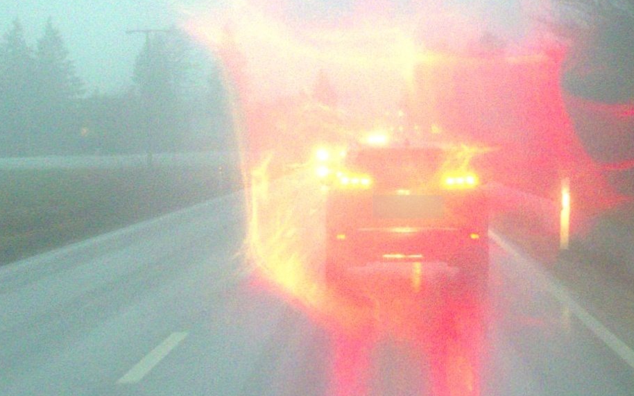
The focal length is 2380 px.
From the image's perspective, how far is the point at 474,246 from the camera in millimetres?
24363

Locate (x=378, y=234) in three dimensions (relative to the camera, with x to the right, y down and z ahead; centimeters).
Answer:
(63, 38, 2442)

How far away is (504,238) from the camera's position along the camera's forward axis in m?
24.4

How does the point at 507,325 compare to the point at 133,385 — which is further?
the point at 507,325

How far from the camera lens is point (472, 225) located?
79.9ft

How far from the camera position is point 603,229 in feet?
113

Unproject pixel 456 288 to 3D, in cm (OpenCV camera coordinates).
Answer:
(144, 93, 2447)

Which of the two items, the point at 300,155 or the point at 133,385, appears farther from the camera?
the point at 300,155

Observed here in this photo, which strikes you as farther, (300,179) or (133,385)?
(300,179)

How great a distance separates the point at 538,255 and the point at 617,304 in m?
1.77

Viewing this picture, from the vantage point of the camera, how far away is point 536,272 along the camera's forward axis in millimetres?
24257

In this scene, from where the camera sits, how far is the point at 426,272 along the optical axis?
2448 centimetres

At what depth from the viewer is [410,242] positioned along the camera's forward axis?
958 inches

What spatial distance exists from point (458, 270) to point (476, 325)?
0.62 meters

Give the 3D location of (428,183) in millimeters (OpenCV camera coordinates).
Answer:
(1139, -149, 24346)

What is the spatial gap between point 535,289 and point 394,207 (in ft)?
5.47

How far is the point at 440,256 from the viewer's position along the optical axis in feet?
80.9

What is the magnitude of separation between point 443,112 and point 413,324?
219cm

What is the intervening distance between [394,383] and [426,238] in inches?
59.8

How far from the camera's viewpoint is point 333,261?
24.3m

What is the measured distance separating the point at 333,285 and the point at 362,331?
22.5 inches
